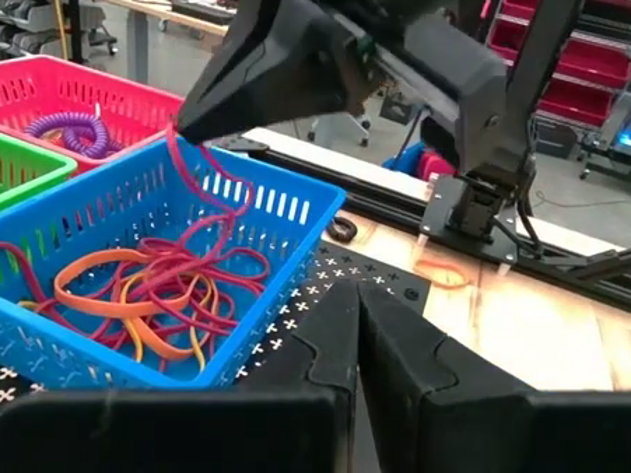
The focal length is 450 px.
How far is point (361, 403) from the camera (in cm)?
20.1
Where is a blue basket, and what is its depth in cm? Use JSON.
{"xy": [126, 202], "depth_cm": 24.1}
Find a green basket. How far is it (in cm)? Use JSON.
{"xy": [14, 170], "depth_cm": 22.9}
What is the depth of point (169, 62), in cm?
354.4
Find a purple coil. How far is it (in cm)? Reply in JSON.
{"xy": [80, 123], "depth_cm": 30.4}
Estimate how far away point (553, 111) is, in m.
3.681
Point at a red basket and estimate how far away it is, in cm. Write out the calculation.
Position in the image: (574, 101)
Edges: (571, 119), (580, 86)
Apparent span = √((580 − 571)² + (119 − 86)²) = 34 px
Physical span ≈ 26.7 cm
Depth = focal length × physical span / apparent span = 450 × 26.7 / 34 = 353.4 cm
